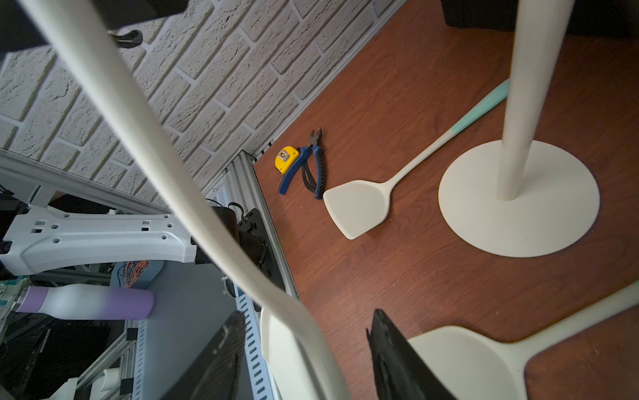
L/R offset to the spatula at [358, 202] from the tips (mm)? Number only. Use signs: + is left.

-75

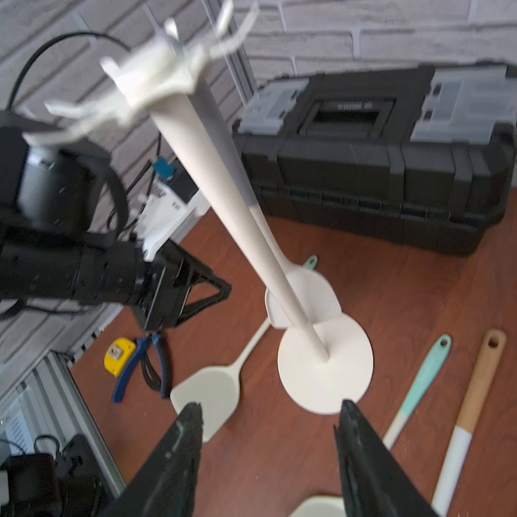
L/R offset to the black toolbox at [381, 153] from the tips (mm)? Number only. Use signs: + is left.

-133

